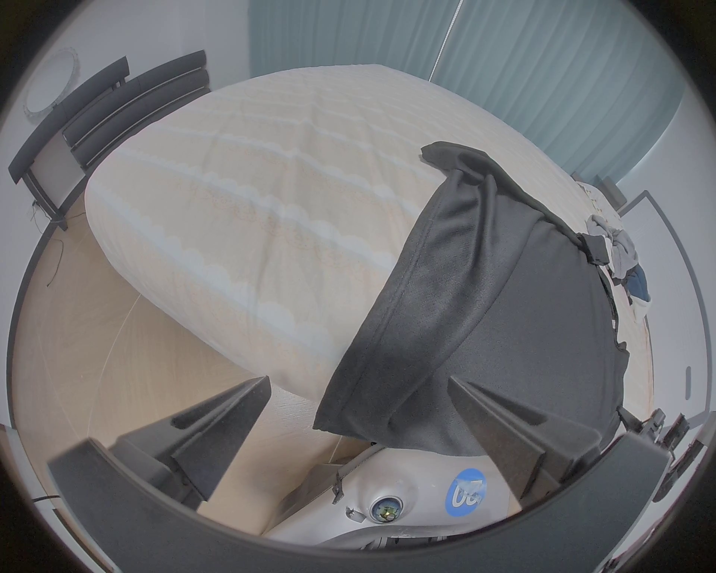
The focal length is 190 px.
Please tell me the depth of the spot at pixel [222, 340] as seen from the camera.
Around 129mm.
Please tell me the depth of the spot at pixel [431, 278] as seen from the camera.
Around 143mm.
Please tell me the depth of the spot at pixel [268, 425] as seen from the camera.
Around 409mm.
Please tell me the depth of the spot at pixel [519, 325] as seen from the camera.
Around 143mm.
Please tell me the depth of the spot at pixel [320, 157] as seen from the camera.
Around 188mm.
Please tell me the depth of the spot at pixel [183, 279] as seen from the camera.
Around 118mm.
